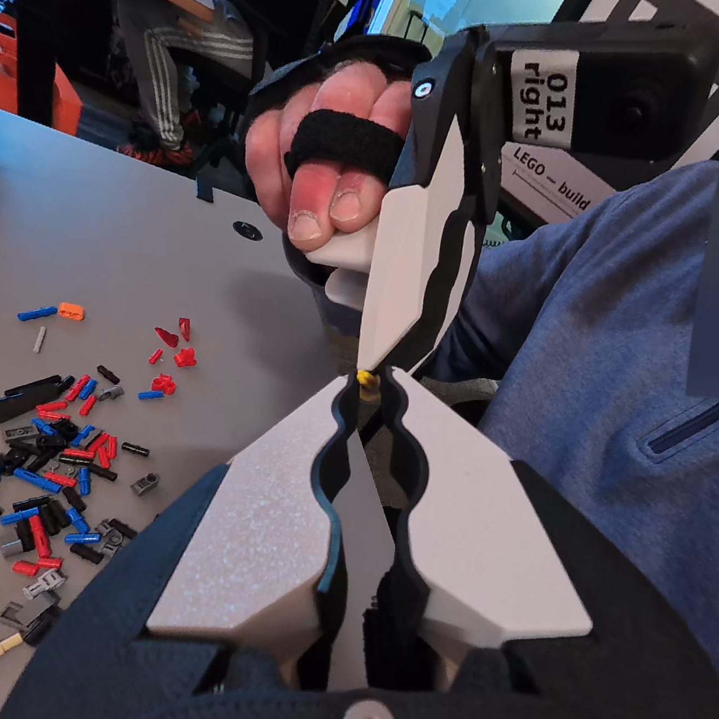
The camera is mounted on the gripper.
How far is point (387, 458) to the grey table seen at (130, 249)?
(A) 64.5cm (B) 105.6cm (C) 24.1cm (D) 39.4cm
B
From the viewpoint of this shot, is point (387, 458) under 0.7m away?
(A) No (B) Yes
A
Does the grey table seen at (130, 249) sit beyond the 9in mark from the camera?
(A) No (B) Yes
B
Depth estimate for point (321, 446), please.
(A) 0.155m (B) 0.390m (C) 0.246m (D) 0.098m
D
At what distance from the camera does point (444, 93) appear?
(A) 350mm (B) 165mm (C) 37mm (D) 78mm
B
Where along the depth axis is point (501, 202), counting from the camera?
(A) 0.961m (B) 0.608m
B
